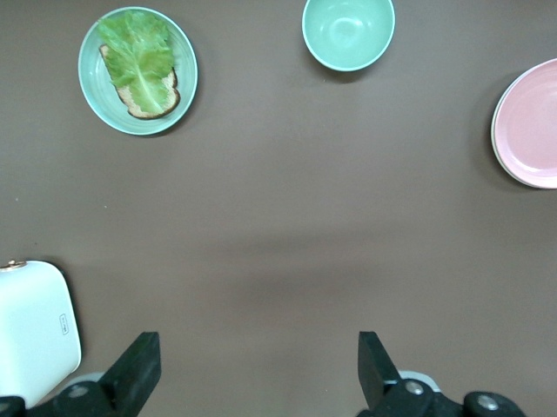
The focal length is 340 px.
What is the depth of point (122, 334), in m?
0.655
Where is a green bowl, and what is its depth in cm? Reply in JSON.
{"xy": [346, 32], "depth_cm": 53.2}
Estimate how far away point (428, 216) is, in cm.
58.2
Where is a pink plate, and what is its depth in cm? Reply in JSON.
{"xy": [525, 121], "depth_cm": 54.0}
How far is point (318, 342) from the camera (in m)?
0.631
